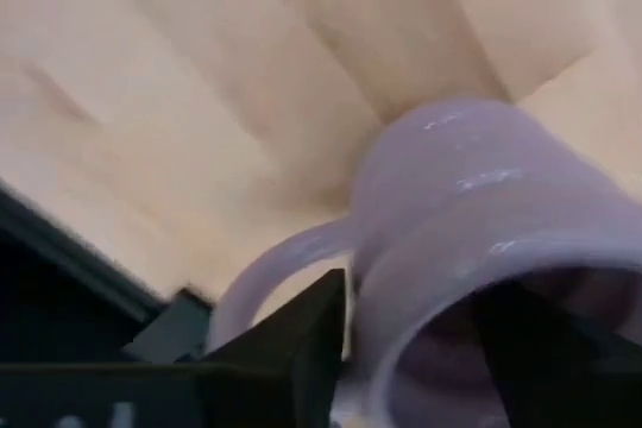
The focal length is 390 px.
[request] Judging by the image, which way, down or up, should the purple mug at (x=499, y=214) go to reach the handle at (x=268, y=279)?
[reply] down
[request] Which way do we move the handle at (x=268, y=279) to line it up with the gripper, right or left in the photo?
[reply] right
[request] which direction does the purple mug at (x=499, y=214) need to be dragged to reach the handle at (x=268, y=279), right or left?
[reply] left
[request] The purple mug at (x=499, y=214) doesn't move, so does the handle at (x=268, y=279) have to travel farther from the camera or closer to the camera to get to it?
[reply] closer
